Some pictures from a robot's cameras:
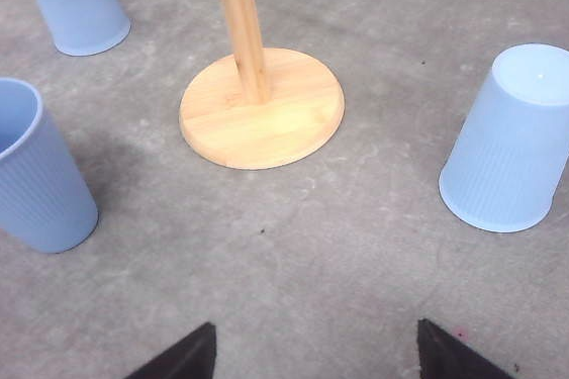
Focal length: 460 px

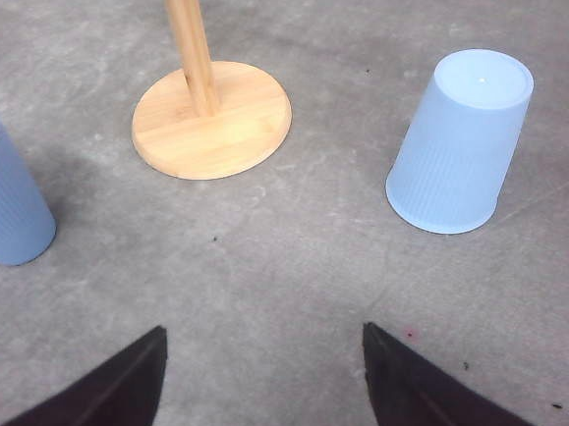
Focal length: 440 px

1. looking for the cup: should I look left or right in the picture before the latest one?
Right
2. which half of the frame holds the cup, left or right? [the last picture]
Right
